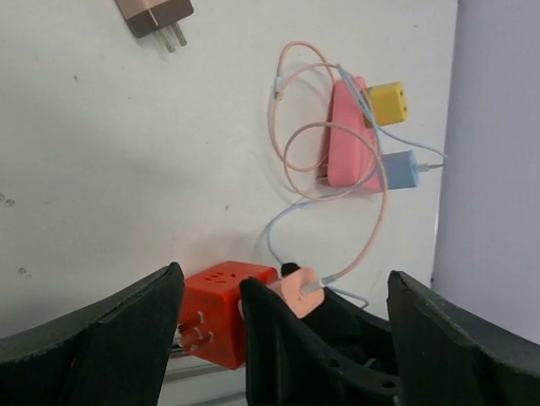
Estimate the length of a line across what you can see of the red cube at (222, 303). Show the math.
Physical size ≈ 7.5 cm
Edge pixels: (203, 358), (237, 262)
Apparent size = √((237 - 203)² + (358 - 262)²) = 102 px
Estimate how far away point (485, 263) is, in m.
0.814
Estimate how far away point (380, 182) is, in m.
0.505
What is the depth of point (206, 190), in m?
0.338
